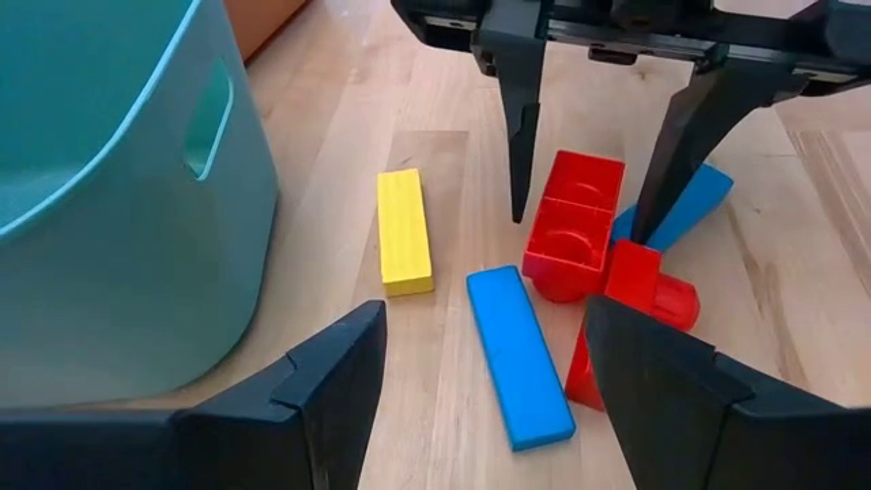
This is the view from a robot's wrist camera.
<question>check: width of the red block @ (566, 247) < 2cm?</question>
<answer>No.</answer>
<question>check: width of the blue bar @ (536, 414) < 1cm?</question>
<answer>No.</answer>
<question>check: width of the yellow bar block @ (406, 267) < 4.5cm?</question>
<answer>Yes.</answer>
